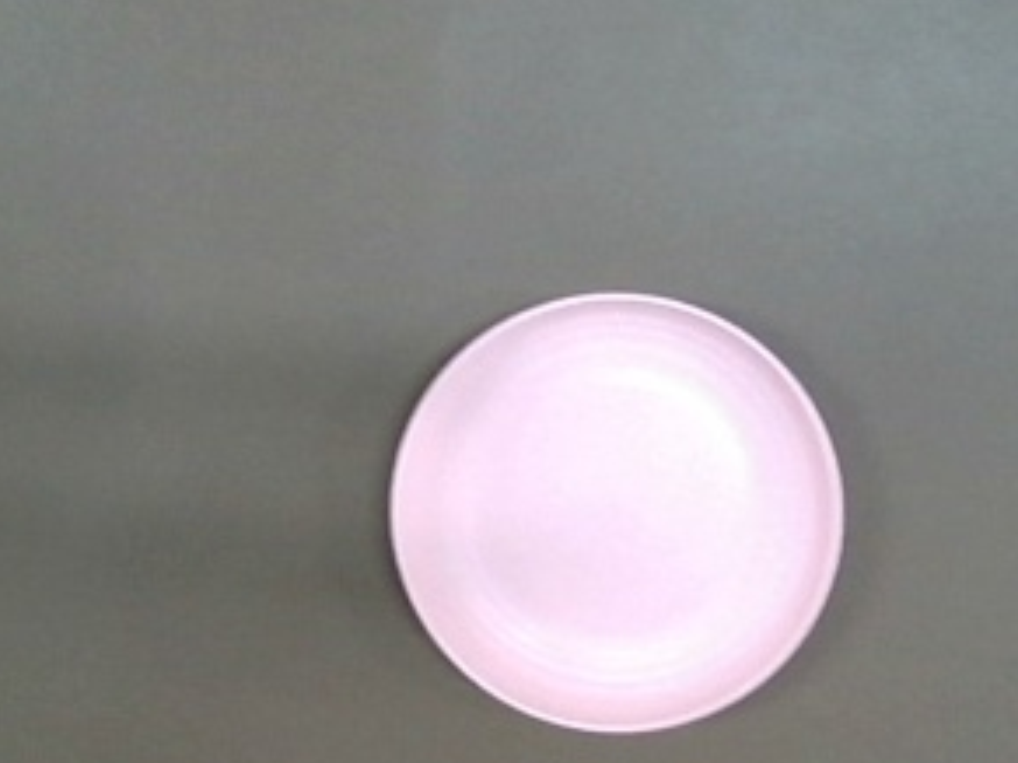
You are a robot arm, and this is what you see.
Quick check: width of the pink plate? Answer in a sentence.
The width of the pink plate is 19.6 centimetres.

From the camera, how far is the pink plate? Answer in a sentence.
The distance between the camera and the pink plate comes out to 60.4 centimetres.

